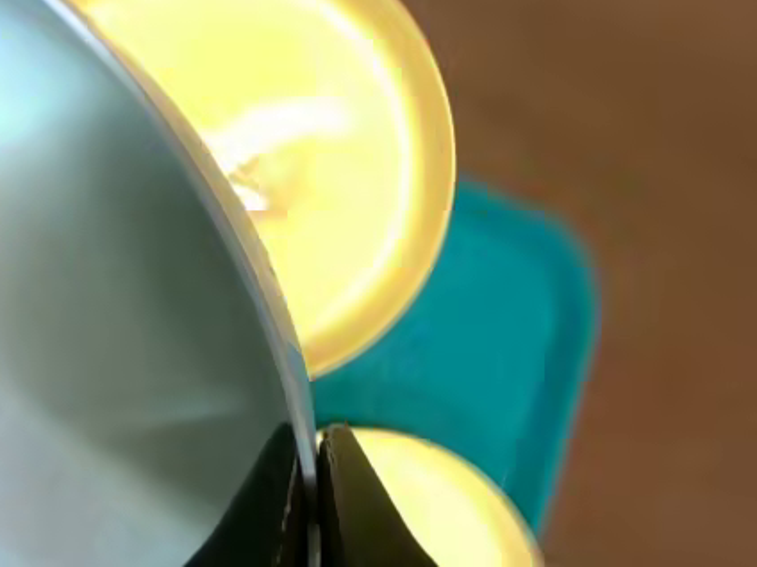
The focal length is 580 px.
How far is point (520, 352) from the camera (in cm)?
28.2
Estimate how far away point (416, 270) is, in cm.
24.8
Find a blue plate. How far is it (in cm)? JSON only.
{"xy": [468, 378], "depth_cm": 27.5}
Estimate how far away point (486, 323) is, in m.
0.278
